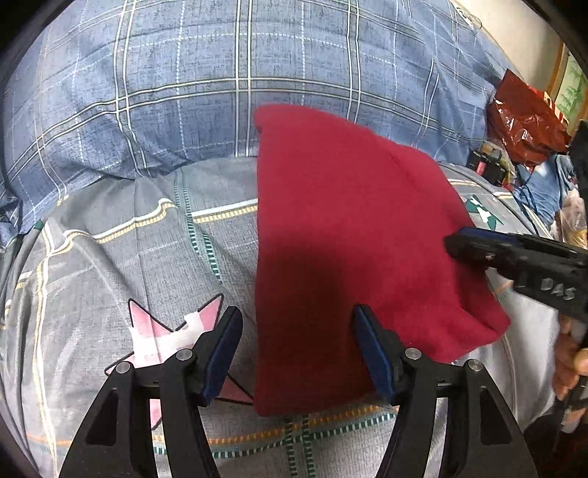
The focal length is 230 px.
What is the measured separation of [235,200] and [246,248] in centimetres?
6.7

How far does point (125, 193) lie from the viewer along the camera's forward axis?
8.67 inches

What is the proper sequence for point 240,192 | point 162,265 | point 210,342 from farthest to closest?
point 240,192 → point 162,265 → point 210,342

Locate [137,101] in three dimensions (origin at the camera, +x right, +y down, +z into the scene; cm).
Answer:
(-18.5, -17.4, 17.7)

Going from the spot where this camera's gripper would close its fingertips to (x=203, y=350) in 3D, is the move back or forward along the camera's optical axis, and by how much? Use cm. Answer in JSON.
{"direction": "back", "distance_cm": 5.3}

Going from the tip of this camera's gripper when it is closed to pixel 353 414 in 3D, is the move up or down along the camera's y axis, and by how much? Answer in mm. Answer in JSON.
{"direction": "down", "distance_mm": 55}

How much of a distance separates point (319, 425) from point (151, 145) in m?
0.311

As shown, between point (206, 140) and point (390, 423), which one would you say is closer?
point (390, 423)

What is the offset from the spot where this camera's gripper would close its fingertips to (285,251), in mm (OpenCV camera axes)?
(-5, -34, 0)

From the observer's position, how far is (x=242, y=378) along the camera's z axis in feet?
0.363

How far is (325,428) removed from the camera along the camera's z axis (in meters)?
0.092

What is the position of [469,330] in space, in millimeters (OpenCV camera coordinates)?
(121, 56, 116)

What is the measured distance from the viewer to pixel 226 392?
103 mm

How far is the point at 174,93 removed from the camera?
0.597ft

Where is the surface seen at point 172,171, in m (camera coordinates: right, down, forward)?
(-0.154, -0.098, 0.247)

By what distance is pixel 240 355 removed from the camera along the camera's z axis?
0.397 ft

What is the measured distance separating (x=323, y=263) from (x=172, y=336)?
11.1 cm

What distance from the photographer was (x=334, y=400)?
0.099 metres

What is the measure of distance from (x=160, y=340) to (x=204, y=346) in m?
0.075

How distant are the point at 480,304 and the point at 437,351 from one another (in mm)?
67

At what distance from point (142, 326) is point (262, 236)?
4.33 inches

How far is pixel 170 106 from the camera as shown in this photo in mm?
191

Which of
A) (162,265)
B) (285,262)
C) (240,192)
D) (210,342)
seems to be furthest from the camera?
(240,192)

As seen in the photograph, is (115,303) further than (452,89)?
No

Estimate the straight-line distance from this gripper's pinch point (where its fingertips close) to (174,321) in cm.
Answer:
8.4

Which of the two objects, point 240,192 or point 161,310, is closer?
point 161,310

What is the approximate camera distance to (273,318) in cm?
11.5
